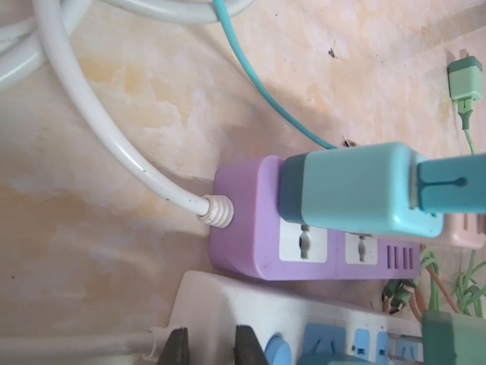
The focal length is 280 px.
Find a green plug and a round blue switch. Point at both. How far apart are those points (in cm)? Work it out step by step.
Green plug: pixel (466, 72), depth ≈ 34.9 cm
Round blue switch: pixel (277, 347), depth ≈ 10.9 cm
Difference in the image plane ≈ 35.8 cm
Depth difference = 34.9 - 10.9 = 24.0 cm
Straight-line distance = √(difference in the image plane² + depth difference²) = √(35.8² + 24.0²) = 43.1 cm
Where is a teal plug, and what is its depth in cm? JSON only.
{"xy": [482, 183], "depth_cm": 7.0}
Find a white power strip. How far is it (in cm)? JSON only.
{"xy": [217, 303], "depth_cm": 10.0}
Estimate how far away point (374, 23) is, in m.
0.25
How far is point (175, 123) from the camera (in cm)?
12.5
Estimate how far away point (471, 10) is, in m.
0.47
